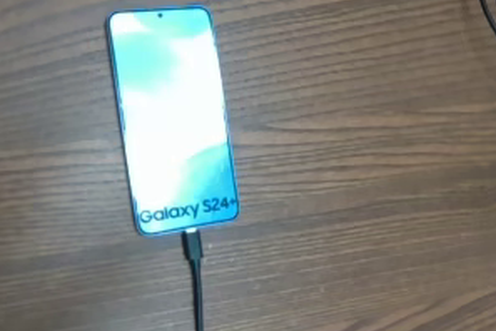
In this image, is the phone at (164, 45) narrower than 3 centimetres? (yes/no)
No
What size is the phone at (164, 45) along its longest edge?
15.6 centimetres, roughly.
